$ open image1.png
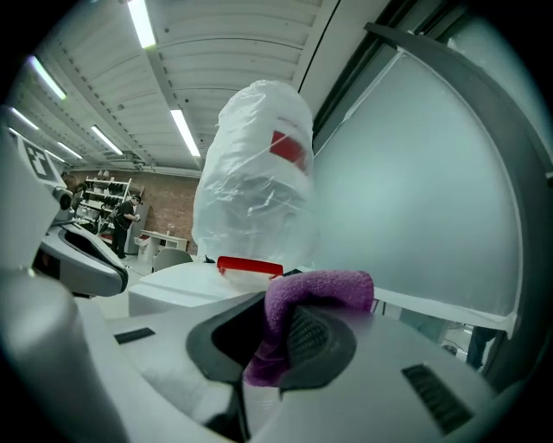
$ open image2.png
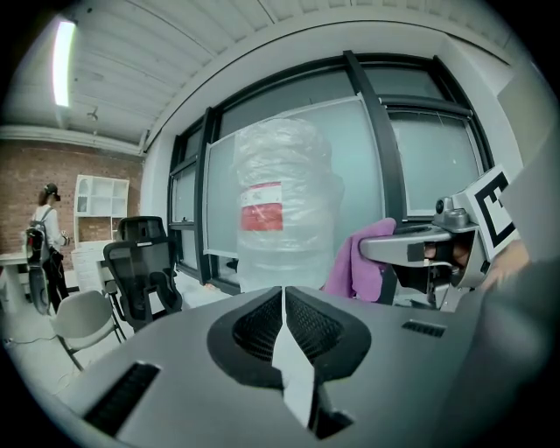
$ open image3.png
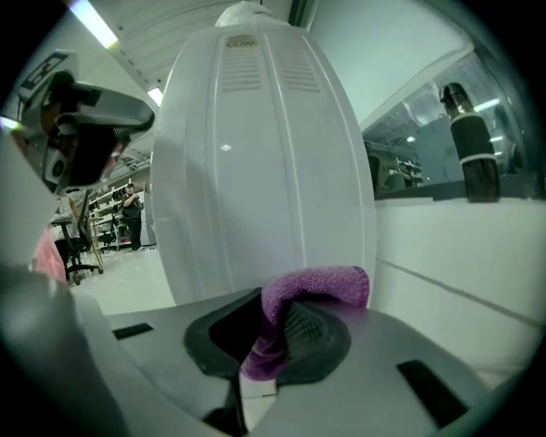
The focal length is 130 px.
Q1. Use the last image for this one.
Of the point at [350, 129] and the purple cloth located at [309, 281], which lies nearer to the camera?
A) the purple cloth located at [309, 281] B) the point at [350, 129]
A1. A)

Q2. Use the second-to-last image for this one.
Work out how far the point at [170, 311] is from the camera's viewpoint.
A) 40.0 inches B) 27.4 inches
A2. B)

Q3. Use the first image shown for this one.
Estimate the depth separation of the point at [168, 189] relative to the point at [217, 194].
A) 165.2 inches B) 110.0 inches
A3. B)

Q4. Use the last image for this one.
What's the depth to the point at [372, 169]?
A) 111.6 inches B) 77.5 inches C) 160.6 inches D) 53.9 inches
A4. D)

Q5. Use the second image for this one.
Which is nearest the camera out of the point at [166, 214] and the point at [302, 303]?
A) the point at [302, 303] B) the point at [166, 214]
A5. A)

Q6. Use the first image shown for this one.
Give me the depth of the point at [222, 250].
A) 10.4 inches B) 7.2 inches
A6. B)

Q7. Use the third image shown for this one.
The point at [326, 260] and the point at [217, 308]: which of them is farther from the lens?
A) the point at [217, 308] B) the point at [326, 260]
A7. B)

